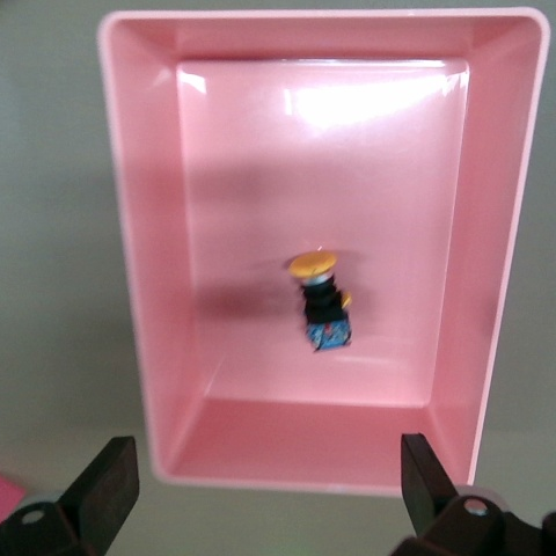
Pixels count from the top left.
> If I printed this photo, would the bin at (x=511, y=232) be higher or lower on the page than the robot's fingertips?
higher
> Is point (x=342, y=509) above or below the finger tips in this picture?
below
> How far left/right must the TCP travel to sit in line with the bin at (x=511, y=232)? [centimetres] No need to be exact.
right 14 centimetres
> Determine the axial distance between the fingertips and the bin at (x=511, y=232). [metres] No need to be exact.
0.11 metres
